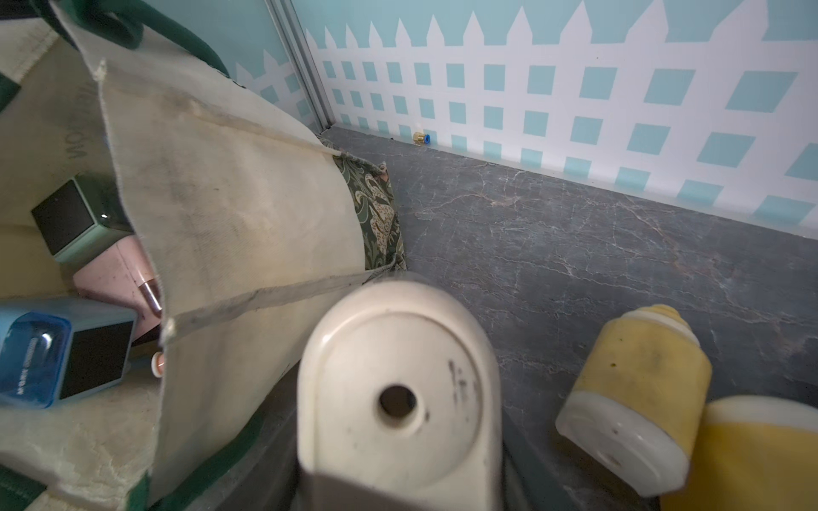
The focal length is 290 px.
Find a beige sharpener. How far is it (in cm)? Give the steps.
Pixel: (398, 354)
Edges: (297, 392), (500, 392)
Apparent span = 500 - 297 = 203 px
True span ≈ 4.9 cm
Distance = focal length · true span / apparent span = 290 · 4.9 / 203 = 7.0 cm
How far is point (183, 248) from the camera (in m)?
0.13
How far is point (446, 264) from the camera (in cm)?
30.7
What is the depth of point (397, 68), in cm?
47.3
